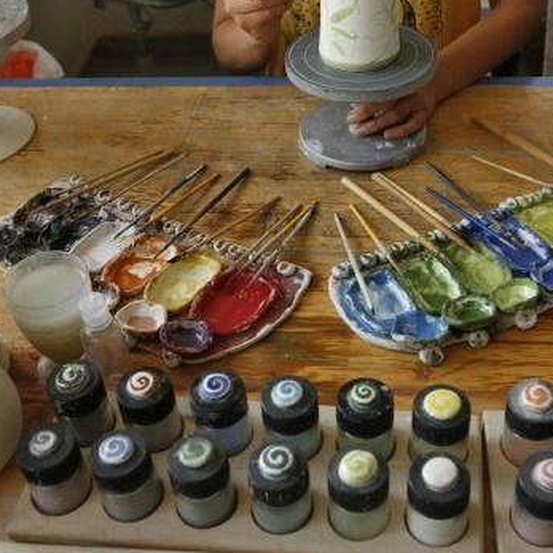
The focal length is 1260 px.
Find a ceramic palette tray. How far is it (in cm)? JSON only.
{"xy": [117, 251], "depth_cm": 121.2}
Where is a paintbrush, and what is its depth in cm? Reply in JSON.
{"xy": [102, 180], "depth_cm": 129.9}
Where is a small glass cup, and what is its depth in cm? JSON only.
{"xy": [48, 301], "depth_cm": 109.9}
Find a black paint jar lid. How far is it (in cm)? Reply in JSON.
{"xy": [549, 485], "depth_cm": 92.7}
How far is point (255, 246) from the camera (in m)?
1.211
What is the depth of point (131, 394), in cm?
98.6
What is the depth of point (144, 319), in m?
1.134
